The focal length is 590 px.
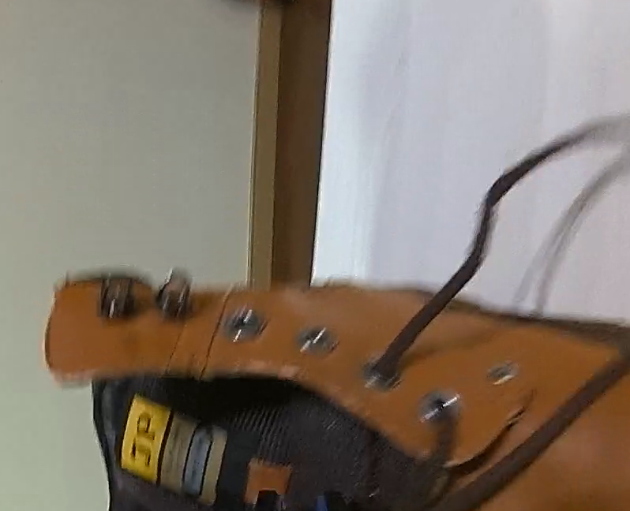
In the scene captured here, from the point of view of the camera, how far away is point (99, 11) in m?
1.497

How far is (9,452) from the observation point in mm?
1398

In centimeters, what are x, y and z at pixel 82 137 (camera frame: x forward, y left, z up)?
(149.3, 62.2, 34.3)

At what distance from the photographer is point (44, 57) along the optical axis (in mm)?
1427

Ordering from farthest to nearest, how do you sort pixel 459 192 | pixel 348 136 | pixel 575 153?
pixel 348 136 > pixel 459 192 > pixel 575 153

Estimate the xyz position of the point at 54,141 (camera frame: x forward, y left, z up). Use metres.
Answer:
(1.454, 0.690, 0.333)

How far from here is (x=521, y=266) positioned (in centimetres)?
22.5

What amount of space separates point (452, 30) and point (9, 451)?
1586 millimetres

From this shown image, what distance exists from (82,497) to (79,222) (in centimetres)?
79.3

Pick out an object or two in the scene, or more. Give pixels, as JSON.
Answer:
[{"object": "dark tongue", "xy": [290, 445]}]

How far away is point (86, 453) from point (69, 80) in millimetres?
1056

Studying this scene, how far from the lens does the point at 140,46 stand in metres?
1.565

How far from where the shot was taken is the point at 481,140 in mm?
248

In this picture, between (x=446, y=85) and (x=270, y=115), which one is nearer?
(x=446, y=85)

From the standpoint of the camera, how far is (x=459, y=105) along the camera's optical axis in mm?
258

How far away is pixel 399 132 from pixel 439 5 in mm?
70

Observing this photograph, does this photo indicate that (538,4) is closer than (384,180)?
Yes

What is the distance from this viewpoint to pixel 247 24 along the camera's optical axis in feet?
5.675
